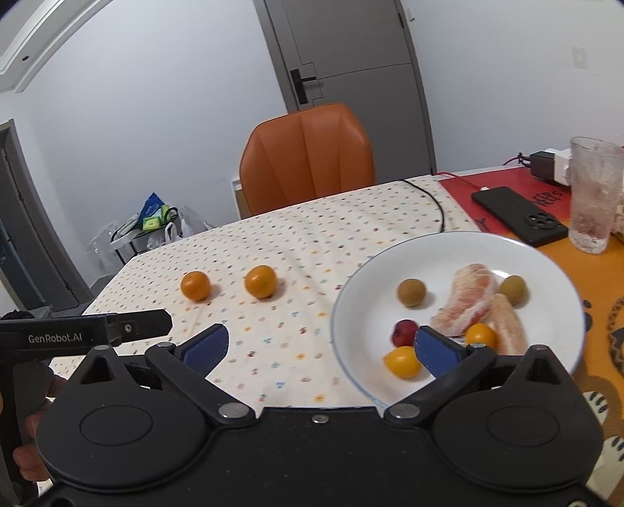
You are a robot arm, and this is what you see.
**Question:** How far from the white plate seen at x=530, y=265 is the small red fruit seen at x=404, y=332 in millimeters?
**Answer:** 140 millimetres

**Question:** What's the camera's distance to the phone seen at x=519, y=215 in millimeters?
**Answer:** 329 millimetres

**Question:** Tell me which of the surface at x=453, y=395 and the white plate seen at x=530, y=265 is more distant from the lens.
**Answer:** the white plate seen at x=530, y=265

**Question:** Please tell me the depth of the small red fruit seen at x=404, y=332 as seen from the camera. Answer in millimeters.
**Answer:** 213 millimetres

**Question:** 2000 millimetres — is the surface at x=370, y=58 closer than that to the camera?
**Answer:** yes

**Question:** What's the distance between the surface at x=440, y=244 and the phone seen at x=519, y=215 in millimeters?
**Answer:** 163 millimetres

